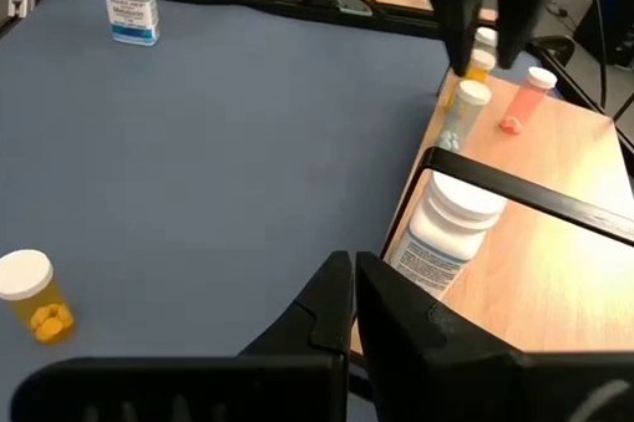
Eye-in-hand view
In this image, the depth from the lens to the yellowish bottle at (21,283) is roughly 19.7 centimeters.
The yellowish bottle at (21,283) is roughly 2.8 centimeters across.
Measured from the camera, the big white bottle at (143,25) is 46.5 centimeters away.
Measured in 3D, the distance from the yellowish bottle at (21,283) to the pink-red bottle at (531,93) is 40.8 centimeters.
